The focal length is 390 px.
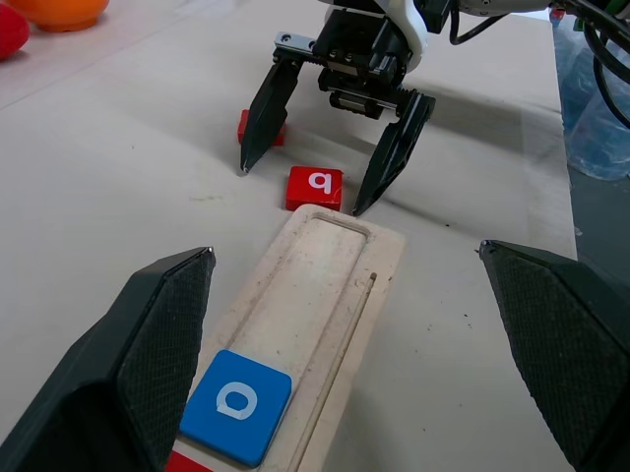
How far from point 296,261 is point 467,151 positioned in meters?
0.155

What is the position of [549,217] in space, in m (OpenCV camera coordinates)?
(0.137, -0.013, 0.221)

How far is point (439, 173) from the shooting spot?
24.4cm

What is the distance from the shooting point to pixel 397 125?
210 mm

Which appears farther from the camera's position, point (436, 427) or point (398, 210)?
point (398, 210)

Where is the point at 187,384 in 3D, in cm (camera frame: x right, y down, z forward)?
(-2.7, 3.1, 8.2)

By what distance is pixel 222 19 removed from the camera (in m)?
0.422

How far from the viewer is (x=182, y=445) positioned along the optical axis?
127 mm

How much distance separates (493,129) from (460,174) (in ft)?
0.239

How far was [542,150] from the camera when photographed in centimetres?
27.0

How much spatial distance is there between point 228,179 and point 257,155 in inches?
0.91

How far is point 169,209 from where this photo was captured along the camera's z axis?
0.691 feet

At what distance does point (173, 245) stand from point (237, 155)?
8.2 cm

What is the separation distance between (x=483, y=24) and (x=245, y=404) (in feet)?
0.962

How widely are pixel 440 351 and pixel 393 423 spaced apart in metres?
0.037

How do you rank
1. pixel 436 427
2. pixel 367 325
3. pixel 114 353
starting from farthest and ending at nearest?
pixel 367 325 > pixel 436 427 > pixel 114 353

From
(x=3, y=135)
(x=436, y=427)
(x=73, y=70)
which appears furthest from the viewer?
(x=73, y=70)

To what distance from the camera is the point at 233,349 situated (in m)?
0.153

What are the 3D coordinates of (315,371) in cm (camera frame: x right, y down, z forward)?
(0.1, 5.0, 14.6)

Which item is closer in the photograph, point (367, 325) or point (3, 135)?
point (367, 325)

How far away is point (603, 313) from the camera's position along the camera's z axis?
0.210 feet

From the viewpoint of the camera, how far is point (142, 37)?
378mm
